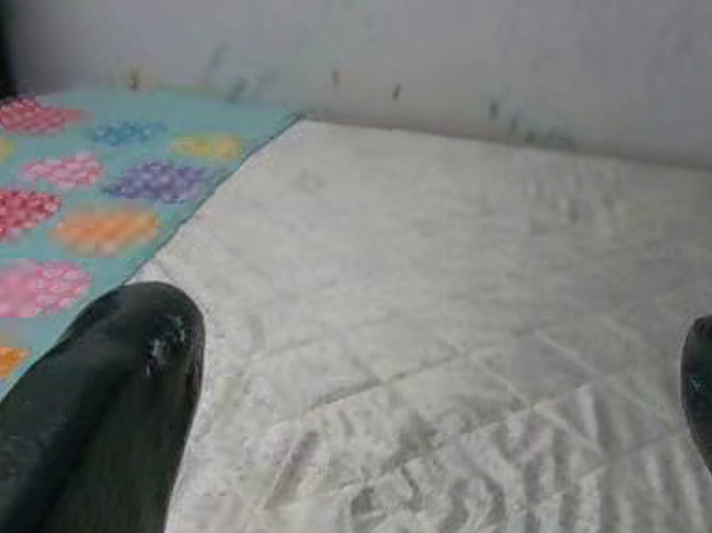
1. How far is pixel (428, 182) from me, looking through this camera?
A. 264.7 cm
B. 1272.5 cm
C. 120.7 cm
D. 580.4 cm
C. 120.7 cm
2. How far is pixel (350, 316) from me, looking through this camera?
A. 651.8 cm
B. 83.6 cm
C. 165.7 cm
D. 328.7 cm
B. 83.6 cm
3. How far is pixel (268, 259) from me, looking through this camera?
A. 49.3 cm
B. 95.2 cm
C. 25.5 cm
B. 95.2 cm
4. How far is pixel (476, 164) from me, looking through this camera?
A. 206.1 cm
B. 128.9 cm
B. 128.9 cm
